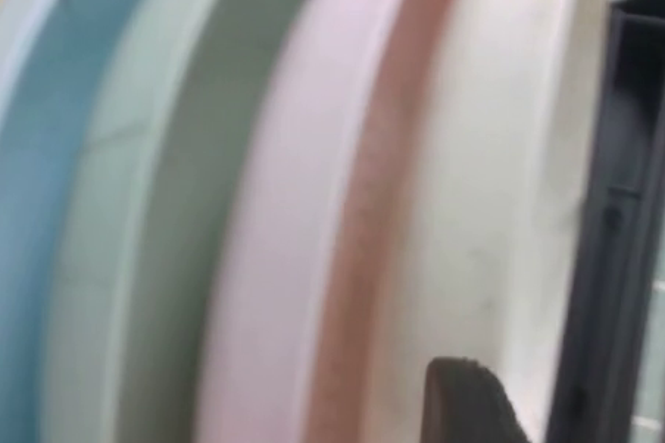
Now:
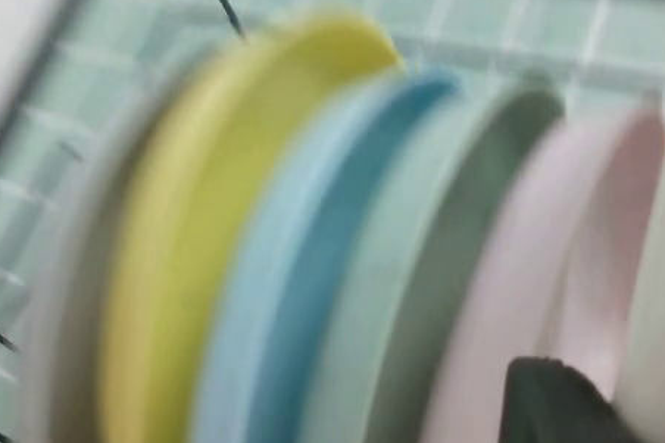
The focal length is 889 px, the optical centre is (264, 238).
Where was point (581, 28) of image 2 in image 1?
out of view
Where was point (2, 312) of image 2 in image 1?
out of view
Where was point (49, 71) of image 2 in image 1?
out of view
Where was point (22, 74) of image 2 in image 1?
out of view
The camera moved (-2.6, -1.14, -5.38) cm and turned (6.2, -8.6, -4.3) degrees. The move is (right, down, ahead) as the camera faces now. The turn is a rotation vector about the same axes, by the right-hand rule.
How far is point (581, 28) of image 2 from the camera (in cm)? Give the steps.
In image 1: out of view, so can't triangulate
Depth by eye ≈ 44.0 cm
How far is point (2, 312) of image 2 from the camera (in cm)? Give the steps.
In image 1: out of view, so can't triangulate
Depth by eye ≈ 50.1 cm
